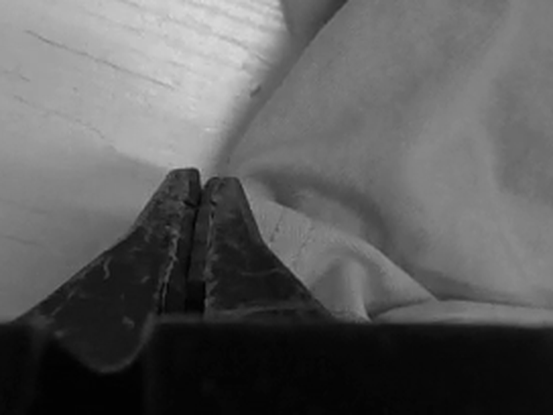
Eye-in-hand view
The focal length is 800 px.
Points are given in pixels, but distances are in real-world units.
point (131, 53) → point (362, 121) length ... 5.4 cm
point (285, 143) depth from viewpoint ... 17.3 cm
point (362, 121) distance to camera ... 17.3 cm
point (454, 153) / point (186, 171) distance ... 6.6 cm
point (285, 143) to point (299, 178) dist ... 0.8 cm
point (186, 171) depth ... 14.5 cm
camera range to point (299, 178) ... 17.3 cm
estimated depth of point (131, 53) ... 17.7 cm
